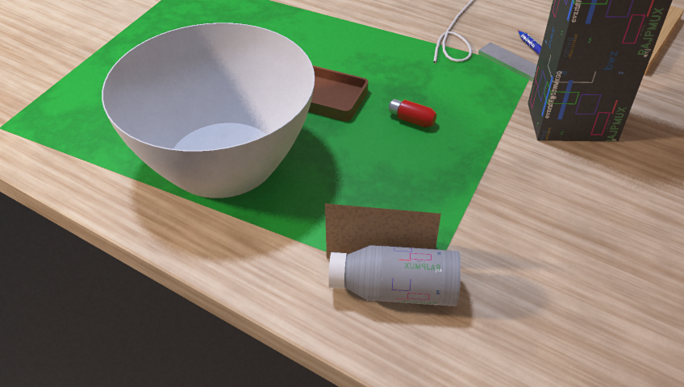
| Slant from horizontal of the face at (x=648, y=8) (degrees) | 90 |
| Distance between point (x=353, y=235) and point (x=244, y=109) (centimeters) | 23 |
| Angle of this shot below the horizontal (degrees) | 46 |
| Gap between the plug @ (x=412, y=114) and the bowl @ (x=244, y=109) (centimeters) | 11 |
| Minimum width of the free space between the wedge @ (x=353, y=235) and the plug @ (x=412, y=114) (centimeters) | 15 |
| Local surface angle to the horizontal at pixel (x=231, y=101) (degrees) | 61 |
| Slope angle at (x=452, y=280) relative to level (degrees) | 43 |
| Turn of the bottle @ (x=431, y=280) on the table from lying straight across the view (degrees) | 5 |
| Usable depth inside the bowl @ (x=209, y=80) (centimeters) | 10 |
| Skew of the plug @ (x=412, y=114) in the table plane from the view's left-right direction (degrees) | 28 |
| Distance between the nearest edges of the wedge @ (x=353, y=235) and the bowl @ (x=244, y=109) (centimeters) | 8 |
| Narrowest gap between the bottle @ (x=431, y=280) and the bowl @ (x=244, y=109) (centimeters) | 10 |
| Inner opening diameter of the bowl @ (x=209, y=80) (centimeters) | 19 |
